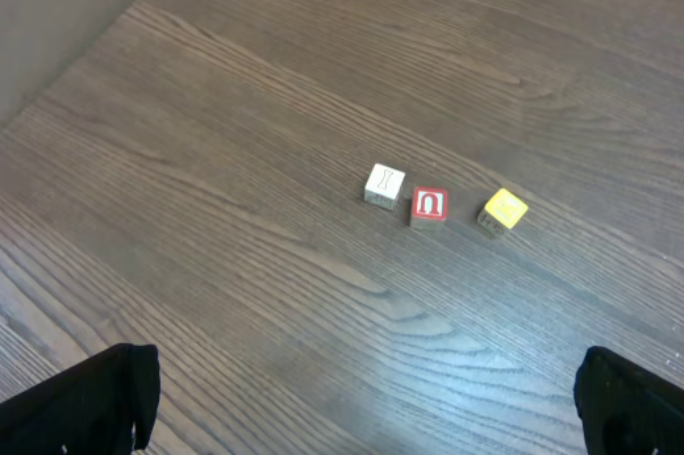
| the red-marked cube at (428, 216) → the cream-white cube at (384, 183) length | 5.1 cm |
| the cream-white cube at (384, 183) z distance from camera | 39.9 cm |
